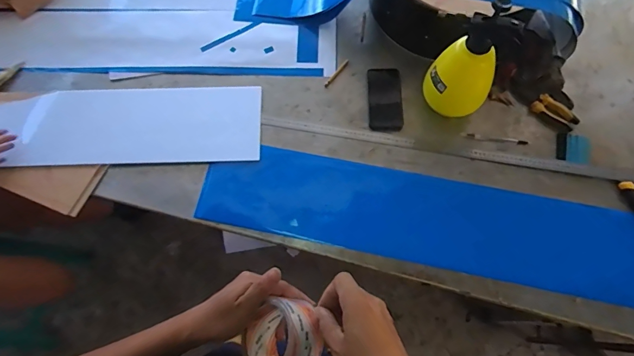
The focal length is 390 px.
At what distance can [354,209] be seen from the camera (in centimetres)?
93.4

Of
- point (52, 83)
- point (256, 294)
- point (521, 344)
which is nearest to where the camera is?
point (256, 294)

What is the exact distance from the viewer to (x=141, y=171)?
0.89m

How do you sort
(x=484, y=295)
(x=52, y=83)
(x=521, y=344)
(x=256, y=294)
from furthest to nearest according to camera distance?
(x=521, y=344) > (x=52, y=83) > (x=484, y=295) > (x=256, y=294)

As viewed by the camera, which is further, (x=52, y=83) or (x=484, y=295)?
(x=52, y=83)

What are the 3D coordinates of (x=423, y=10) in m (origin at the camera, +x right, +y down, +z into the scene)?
(0.244, -0.385, 0.895)

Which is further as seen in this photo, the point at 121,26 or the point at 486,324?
the point at 486,324

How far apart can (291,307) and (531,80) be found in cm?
80.8

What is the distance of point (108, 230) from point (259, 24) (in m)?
0.99

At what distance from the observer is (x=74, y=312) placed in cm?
149.4

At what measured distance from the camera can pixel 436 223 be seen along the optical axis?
898 millimetres

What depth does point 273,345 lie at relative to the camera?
0.51 meters

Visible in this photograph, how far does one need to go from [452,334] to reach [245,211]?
0.95 meters

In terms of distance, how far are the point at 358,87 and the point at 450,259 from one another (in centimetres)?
46.2

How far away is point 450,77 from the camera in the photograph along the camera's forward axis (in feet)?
2.66

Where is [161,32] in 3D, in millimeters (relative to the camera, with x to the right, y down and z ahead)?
(-408, -382, 1025)

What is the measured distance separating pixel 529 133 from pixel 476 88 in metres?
0.19

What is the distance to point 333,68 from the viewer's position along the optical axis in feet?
3.21

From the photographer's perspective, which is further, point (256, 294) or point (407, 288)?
point (407, 288)

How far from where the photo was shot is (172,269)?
1.55m

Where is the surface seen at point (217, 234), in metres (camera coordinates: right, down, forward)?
(-0.396, 0.225, 1.552)

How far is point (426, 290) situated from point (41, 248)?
1.41 m

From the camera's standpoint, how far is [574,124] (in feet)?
2.95
